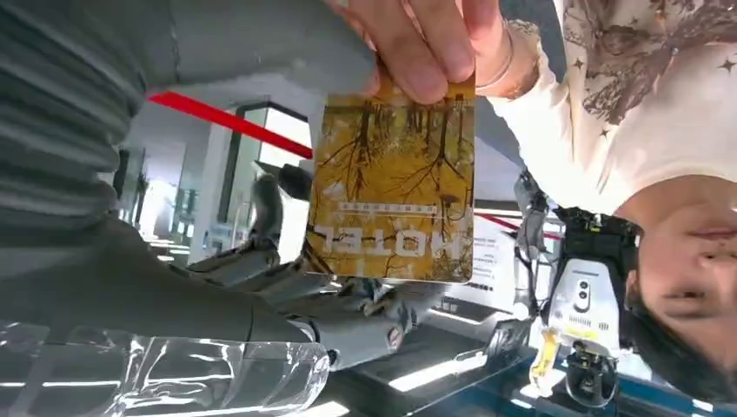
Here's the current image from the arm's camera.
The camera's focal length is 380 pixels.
the spot at <581, 217> depth from viewpoint - 1.48 metres
the spot at <612, 230> distance to camera - 1.39 metres
the spot at <210, 188> distance to camera - 2.61 metres
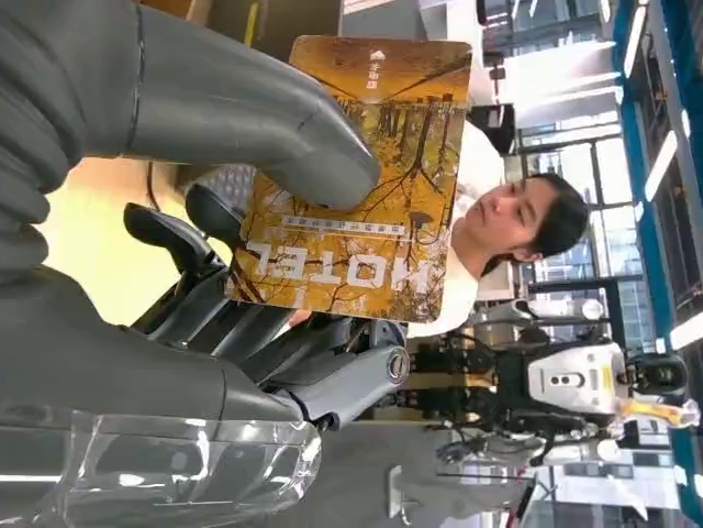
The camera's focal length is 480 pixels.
the spot at <592, 426> depth from viewpoint - 1.76 metres
the spot at <546, 418> distance to camera - 1.80 metres
the spot at <523, 417> distance to camera - 1.83 metres
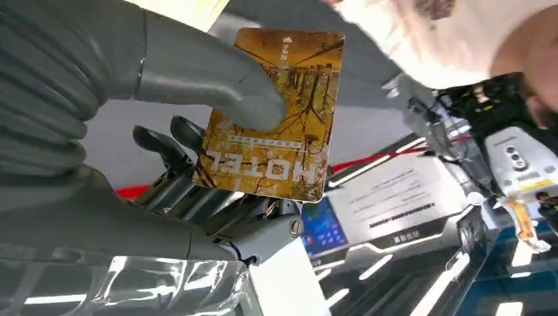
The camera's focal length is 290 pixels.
the spot at <530, 232> depth from viewpoint - 1.25 metres
the spot at <495, 33> distance to camera - 0.53 metres
the spot at <490, 172> distance to camera - 1.37 metres
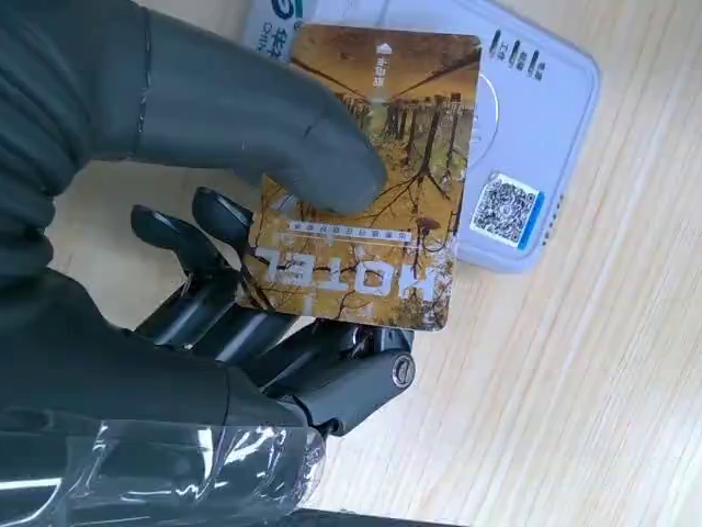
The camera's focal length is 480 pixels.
the sensor located at <522, 132> depth from viewpoint - 0.18 metres
the spot at <666, 236> distance to camera - 0.23 metres
the spot at <659, 194> distance to camera - 0.22 metres
